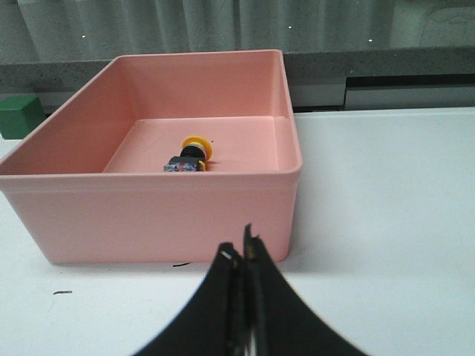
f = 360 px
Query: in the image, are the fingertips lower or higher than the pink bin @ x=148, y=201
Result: Lower
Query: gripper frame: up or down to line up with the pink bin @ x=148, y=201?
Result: Down
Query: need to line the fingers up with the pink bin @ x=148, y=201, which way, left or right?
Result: Left
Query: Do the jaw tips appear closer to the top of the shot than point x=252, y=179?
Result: No
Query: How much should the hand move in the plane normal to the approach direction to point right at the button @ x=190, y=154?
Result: 57 millimeters to the left, then 62 millimeters down
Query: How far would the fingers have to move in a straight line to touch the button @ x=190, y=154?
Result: About 316 millimeters
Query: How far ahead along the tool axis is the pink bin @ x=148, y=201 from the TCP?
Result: About 155 millimeters
